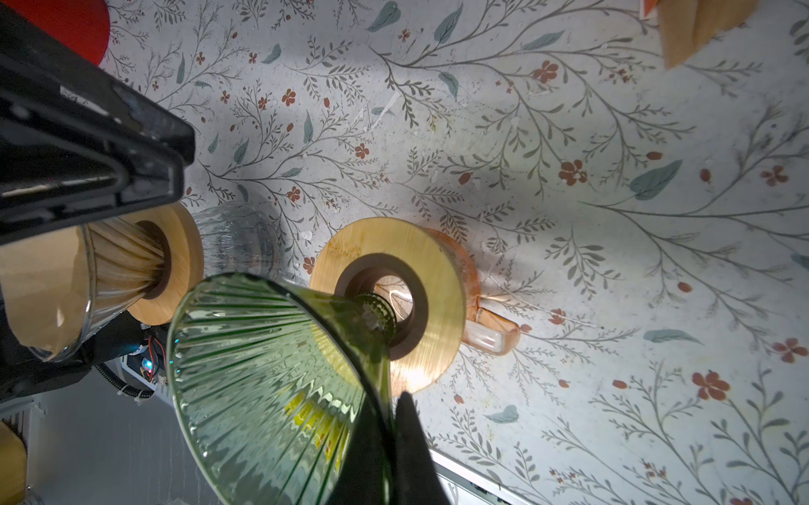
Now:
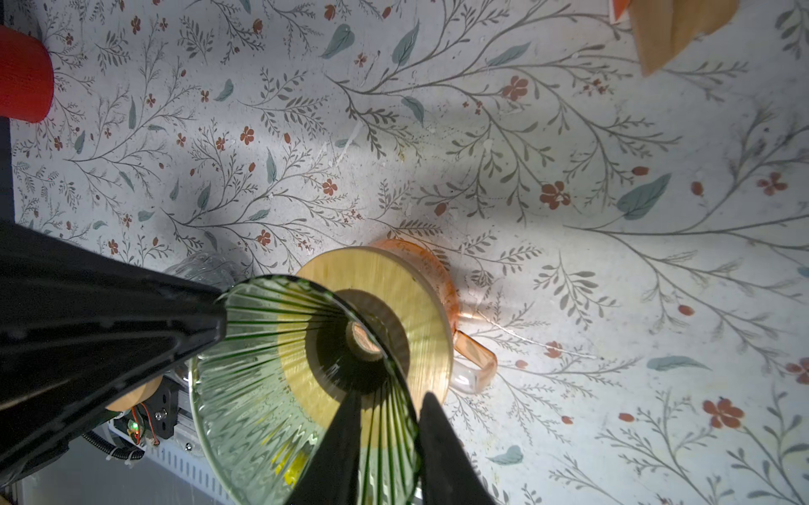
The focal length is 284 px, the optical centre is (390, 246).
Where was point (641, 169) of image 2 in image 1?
[655, 154]
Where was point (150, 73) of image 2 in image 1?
[203, 33]
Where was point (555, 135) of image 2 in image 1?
[579, 117]
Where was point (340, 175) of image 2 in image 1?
[373, 140]
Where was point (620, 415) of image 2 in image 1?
[613, 382]
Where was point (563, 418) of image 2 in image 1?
[560, 382]
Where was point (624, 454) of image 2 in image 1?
[614, 419]
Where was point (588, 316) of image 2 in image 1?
[593, 287]
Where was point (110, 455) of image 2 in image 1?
[121, 390]
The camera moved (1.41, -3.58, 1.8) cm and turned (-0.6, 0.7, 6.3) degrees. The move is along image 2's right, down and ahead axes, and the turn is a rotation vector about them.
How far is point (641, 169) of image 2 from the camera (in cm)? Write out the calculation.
Same point in image 1: (655, 154)
Lens distortion: small
With the camera's turn undone = (655, 154) rotated by (0.6, -0.7, -6.3) degrees = (638, 124)
Disparity in y = 124 − 169 = -45 px
Pixels from centre = 124 − 246 = -122 px
Depth = (focal length × move down − pixels from centre × move ahead) ÷ disparity = (284 × (-3.58) − (-122) × 1.8) ÷ (-45) = (-1016.72 − (-219.6)) ÷ (-45) = -797.12 ÷ (-45) = 17.7 cm
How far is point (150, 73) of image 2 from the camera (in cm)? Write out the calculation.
Same point in image 1: (203, 33)
Lens distortion: small, but non-square pixels can throw off triangulation
Estimated depth ≈ 31.8 cm
